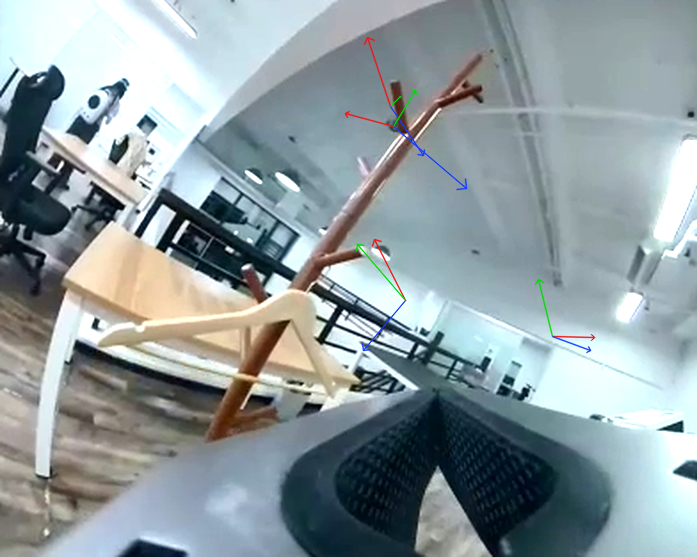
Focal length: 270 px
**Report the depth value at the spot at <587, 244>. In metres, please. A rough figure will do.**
2.8 m

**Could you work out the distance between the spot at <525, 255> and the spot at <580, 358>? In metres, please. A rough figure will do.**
2.2 m

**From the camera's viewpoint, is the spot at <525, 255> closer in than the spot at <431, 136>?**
No

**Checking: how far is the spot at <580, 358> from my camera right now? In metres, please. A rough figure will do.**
3.5 m

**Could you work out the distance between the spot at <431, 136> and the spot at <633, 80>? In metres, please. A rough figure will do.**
2.4 m

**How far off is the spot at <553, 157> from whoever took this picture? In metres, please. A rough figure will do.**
2.1 m

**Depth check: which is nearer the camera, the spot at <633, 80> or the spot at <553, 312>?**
The spot at <633, 80>

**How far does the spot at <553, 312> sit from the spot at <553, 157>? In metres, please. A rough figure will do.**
3.3 m

